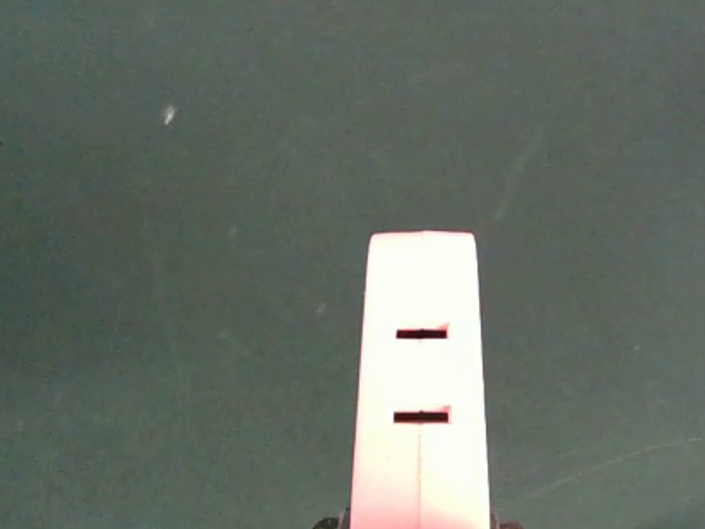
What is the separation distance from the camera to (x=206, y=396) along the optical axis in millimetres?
218

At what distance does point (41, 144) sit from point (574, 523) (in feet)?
0.770

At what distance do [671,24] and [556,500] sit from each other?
307mm

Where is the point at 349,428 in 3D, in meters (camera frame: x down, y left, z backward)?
(0.057, 0.001, -0.232)

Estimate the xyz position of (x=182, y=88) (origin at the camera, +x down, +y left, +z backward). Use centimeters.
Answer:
(-6.3, 6.1, -25.7)

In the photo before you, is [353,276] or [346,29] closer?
[353,276]

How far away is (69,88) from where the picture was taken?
24.0 cm

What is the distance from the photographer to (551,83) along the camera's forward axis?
341 millimetres

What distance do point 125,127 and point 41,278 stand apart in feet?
0.200

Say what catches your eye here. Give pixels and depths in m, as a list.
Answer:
- pink plug [416,454]: 0.080 m

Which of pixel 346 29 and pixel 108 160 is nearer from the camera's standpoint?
pixel 108 160

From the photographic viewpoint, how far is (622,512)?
263mm

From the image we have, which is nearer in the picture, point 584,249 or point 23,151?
point 23,151

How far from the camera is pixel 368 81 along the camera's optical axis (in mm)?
293

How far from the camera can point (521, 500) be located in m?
0.247

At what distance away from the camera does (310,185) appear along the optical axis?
0.862ft

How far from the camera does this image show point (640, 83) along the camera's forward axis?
1.221 feet

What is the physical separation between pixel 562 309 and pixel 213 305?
0.151 metres
